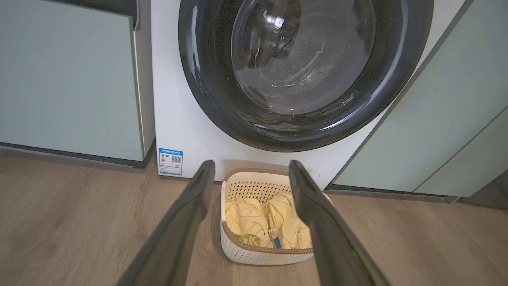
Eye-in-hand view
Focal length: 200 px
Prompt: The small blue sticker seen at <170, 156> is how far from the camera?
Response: Around 57.2 centimetres

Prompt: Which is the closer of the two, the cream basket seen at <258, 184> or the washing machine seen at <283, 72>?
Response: The washing machine

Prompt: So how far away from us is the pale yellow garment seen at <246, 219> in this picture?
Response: Around 51.7 centimetres

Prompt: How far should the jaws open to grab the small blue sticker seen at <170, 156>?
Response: Around 7.0 centimetres

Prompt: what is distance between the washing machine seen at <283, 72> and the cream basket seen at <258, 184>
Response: Around 33.5 centimetres

